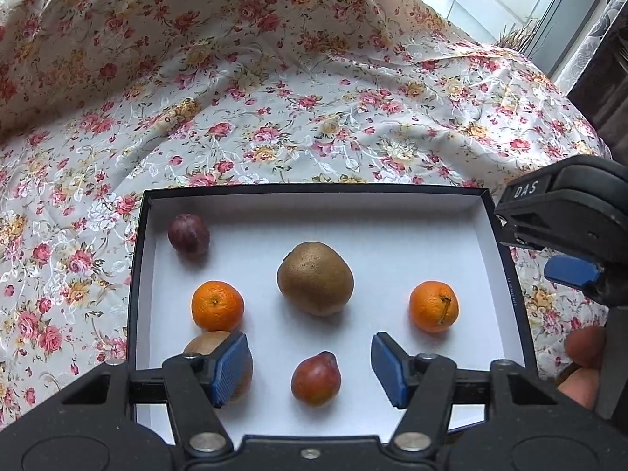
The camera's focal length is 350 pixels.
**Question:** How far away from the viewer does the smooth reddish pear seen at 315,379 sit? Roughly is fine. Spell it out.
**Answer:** Twenty-three centimetres

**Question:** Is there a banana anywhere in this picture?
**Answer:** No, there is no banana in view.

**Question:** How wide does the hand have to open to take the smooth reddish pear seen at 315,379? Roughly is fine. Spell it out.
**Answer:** Four centimetres

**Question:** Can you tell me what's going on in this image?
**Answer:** A black gripper with blue pads is held over a shallow white-lined box of assorted round produce, which sits on a flowery cloth.

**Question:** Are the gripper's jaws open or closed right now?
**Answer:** The gripper's jaws are open.

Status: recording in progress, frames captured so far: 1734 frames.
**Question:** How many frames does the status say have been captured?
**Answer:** The status says 1734 frames have been captured.

